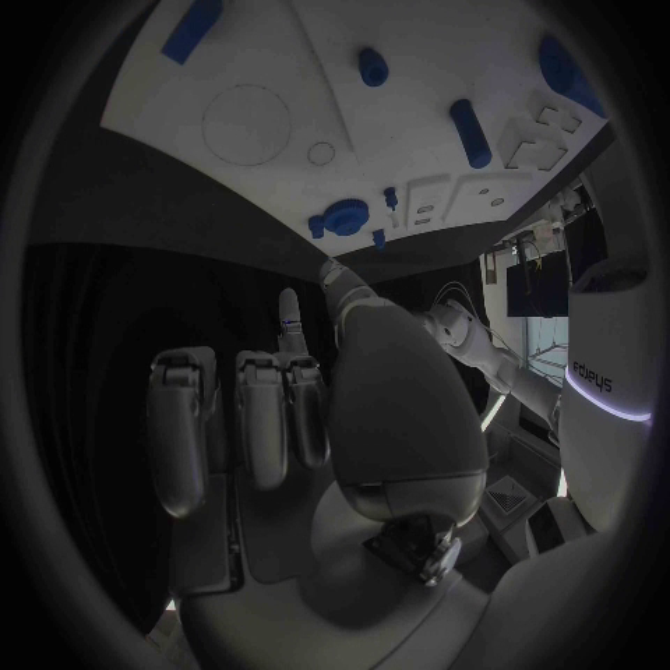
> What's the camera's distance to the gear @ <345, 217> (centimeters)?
Roughly 21.2 centimeters
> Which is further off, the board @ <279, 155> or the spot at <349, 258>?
The spot at <349, 258>
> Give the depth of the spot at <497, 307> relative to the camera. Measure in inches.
Roughly 85.9 inches
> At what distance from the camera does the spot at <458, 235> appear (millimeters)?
Roughly 336 millimeters
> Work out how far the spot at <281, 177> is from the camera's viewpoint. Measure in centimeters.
Roughly 14.6 centimeters
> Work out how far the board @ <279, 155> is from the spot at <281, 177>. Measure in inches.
Roughly 1.0 inches
